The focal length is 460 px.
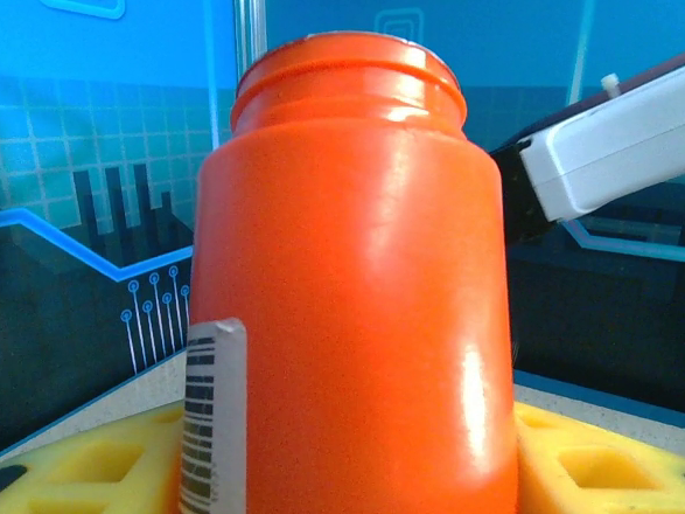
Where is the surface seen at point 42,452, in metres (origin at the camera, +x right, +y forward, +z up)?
(-0.046, 0.069, -0.030)

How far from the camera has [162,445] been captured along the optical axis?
0.231 ft

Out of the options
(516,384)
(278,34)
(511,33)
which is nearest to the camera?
(511,33)

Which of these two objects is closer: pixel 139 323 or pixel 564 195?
pixel 564 195

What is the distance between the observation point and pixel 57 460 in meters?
0.066

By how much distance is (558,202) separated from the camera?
0.873 feet

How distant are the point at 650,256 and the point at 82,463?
66.8cm

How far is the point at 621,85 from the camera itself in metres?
0.266

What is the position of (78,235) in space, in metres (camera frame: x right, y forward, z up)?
(-0.336, 0.577, 0.028)

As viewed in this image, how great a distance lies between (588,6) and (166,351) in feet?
2.494

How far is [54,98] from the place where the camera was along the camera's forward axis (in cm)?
52.5

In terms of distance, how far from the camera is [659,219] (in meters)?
0.560

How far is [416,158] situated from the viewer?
0.199ft

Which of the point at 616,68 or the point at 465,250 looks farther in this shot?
the point at 616,68

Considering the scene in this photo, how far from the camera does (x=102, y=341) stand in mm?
628

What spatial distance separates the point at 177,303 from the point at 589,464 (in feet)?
2.414

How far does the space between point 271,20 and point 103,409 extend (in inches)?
25.41

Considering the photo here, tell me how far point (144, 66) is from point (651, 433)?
0.810m

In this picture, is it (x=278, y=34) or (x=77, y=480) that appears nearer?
(x=77, y=480)

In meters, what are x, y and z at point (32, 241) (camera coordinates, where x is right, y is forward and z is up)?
(-0.363, 0.527, 0.018)

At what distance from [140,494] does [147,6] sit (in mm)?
705

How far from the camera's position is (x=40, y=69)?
507 millimetres

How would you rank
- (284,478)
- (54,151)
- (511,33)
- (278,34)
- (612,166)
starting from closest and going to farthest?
(284,478) < (612,166) < (54,151) < (511,33) < (278,34)
